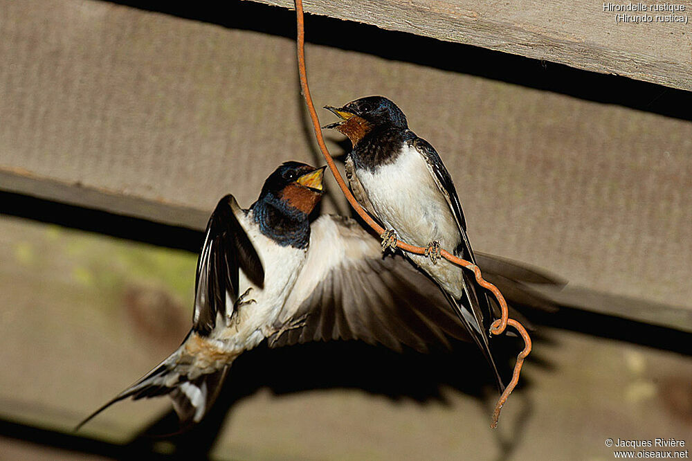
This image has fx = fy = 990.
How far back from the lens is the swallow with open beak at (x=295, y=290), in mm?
546
